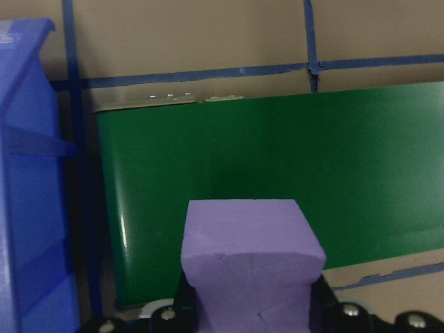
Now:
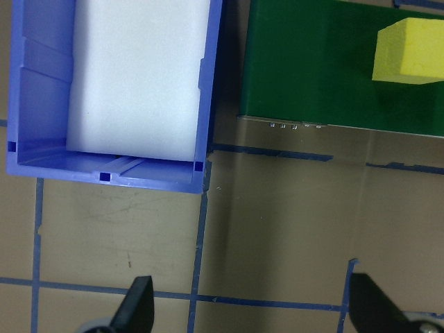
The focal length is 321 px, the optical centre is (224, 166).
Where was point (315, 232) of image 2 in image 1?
out of view
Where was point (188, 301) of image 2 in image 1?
out of view
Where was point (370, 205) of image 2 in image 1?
out of view
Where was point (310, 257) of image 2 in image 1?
out of view
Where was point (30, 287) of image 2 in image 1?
out of view
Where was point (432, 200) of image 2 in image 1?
[430, 311]
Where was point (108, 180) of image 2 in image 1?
out of view
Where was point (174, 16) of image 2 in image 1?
out of view
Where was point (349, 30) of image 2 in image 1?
[252, 141]
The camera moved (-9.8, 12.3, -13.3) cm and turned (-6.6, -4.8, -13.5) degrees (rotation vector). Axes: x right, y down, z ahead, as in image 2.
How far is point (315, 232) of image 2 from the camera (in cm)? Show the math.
Same point in image 1: out of view, so can't triangulate
Depth by eye: about 49.1 cm
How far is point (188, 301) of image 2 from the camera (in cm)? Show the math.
Same point in image 1: out of view, so can't triangulate
Depth by eye: about 50.1 cm
